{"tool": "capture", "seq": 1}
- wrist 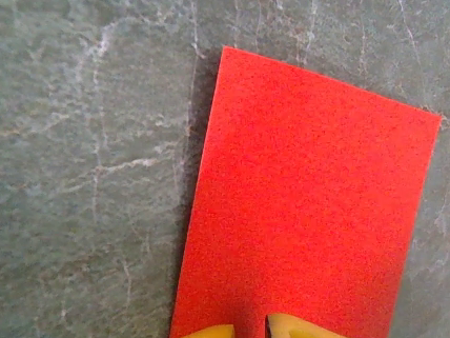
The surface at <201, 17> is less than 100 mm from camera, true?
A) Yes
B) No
A) Yes
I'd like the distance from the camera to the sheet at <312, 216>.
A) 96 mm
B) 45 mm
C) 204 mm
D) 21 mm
A) 96 mm
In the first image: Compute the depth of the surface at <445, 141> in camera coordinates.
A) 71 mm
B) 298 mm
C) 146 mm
C) 146 mm
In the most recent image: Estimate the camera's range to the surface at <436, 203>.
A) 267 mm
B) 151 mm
B) 151 mm
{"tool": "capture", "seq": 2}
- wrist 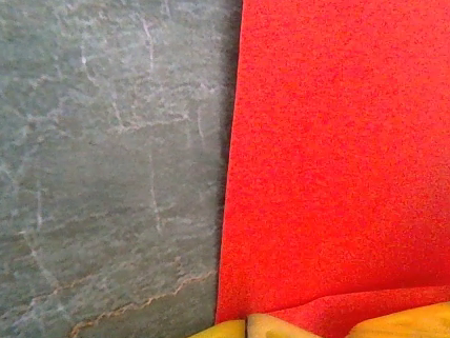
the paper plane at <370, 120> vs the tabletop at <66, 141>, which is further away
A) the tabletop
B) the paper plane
B) the paper plane
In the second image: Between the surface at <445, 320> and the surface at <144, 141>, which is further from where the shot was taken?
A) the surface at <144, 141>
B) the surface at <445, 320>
B) the surface at <445, 320>
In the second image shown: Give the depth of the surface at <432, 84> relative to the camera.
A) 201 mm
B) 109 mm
B) 109 mm
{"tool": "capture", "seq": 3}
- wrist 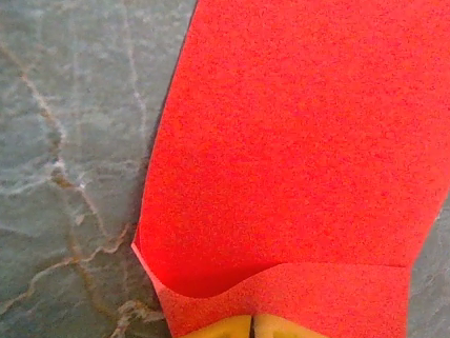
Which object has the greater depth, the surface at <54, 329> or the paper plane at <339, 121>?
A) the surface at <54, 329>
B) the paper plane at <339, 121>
B) the paper plane at <339, 121>
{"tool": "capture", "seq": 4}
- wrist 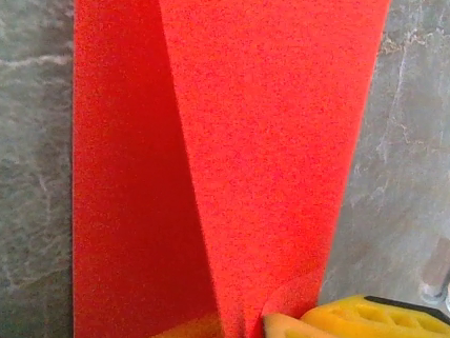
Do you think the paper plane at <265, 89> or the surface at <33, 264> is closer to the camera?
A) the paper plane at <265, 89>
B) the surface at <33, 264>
B) the surface at <33, 264>
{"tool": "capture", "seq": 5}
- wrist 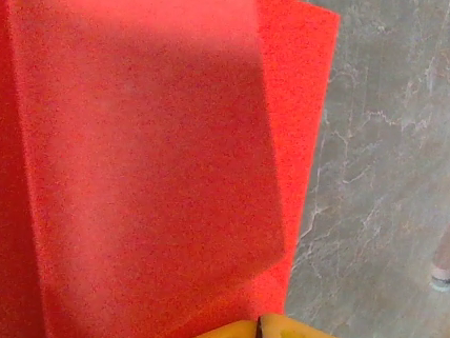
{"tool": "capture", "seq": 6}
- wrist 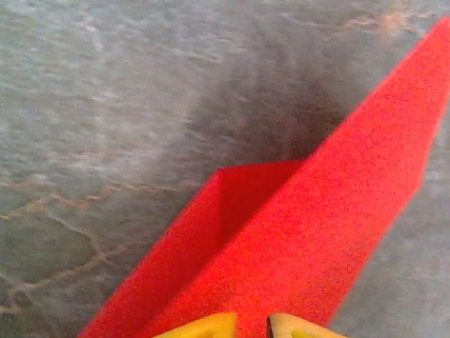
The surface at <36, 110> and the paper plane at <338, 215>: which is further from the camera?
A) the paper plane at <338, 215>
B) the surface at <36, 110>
A) the paper plane at <338, 215>
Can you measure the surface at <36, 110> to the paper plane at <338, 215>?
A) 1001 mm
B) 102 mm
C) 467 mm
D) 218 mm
B) 102 mm
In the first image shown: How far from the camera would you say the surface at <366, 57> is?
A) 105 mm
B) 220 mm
A) 105 mm
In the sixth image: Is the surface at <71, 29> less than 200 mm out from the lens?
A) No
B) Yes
B) Yes
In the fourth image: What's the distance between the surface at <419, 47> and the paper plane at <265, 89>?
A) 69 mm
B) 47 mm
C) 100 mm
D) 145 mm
C) 100 mm
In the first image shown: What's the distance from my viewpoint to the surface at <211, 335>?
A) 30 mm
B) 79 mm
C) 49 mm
B) 79 mm
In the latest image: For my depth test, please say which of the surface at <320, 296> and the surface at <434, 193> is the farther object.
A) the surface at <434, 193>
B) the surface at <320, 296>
A) the surface at <434, 193>
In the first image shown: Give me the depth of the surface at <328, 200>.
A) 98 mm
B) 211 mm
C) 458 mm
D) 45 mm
A) 98 mm
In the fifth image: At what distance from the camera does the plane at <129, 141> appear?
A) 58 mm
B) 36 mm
A) 58 mm
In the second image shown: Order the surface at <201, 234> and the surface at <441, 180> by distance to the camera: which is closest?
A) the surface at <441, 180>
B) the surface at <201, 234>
B) the surface at <201, 234>
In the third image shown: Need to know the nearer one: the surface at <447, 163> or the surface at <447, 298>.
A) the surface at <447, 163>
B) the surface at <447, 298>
A) the surface at <447, 163>
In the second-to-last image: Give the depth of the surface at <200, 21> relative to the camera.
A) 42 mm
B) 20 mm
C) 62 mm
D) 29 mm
C) 62 mm
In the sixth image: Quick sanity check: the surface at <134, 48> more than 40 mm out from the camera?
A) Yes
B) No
A) Yes
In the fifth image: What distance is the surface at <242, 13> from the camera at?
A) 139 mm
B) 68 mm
B) 68 mm
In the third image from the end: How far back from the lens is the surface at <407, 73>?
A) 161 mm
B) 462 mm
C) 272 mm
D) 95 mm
A) 161 mm
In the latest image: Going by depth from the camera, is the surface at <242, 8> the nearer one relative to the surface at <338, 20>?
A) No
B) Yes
B) Yes
